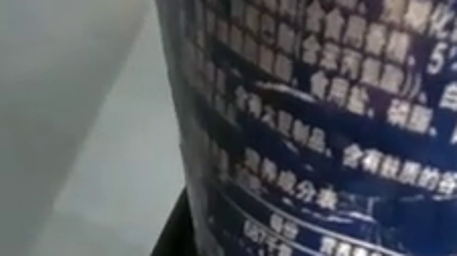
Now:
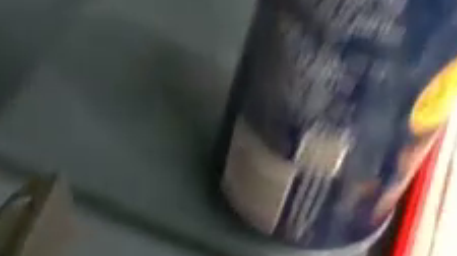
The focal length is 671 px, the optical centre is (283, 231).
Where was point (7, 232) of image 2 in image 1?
on the gripper
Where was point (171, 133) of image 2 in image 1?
out of view
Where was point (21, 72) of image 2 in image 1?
out of view
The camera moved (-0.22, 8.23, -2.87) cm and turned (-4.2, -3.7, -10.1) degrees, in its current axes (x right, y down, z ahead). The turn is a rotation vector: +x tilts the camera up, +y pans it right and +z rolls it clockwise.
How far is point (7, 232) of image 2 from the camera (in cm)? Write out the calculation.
Match in image 1: it moves with the camera, so can't triangulate
Depth ≈ 10.5 cm
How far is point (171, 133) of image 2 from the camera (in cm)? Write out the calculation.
Match in image 1: out of view, so can't triangulate
Depth ≈ 23.9 cm
